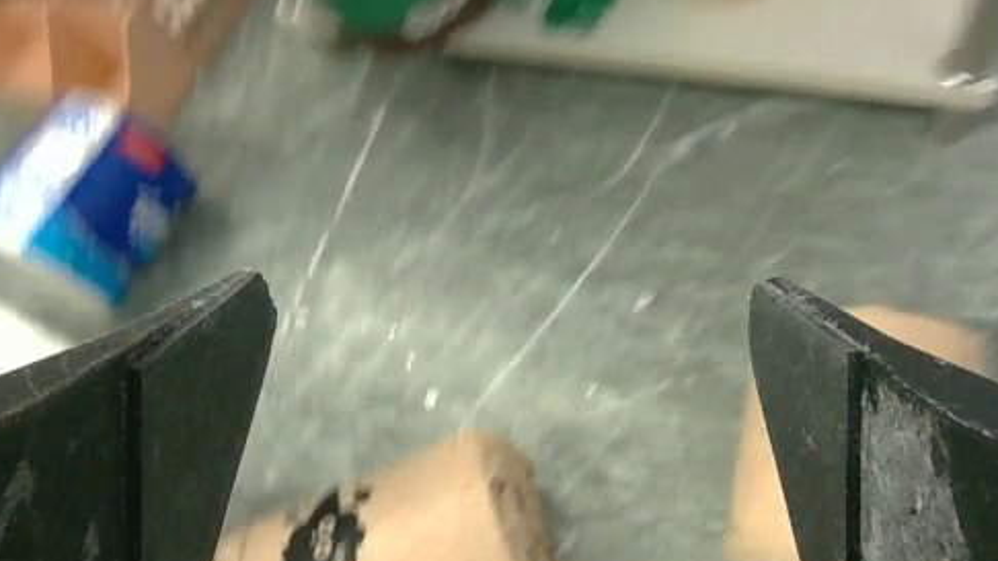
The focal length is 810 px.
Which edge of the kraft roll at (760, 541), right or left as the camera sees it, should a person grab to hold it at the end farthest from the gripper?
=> right
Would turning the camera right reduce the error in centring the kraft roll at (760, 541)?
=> yes
